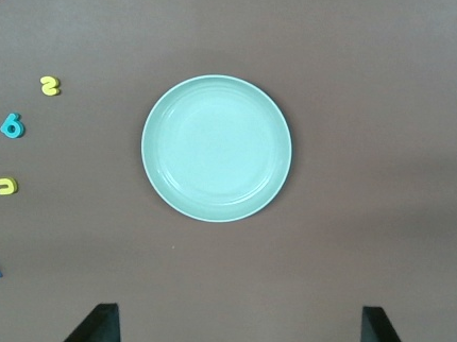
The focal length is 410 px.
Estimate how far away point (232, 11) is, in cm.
52.9
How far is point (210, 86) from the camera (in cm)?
53.7
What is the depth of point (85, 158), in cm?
57.3
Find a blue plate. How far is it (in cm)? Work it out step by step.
Position in the image: (216, 138)
Edge pixels: (141, 148), (290, 148)
Span in the image = 290 - 141 = 149 px
Actual span: about 19.7 cm
Depth = focal length * actual span / span in the image = 410 * 19.7 / 149 = 54.2 cm
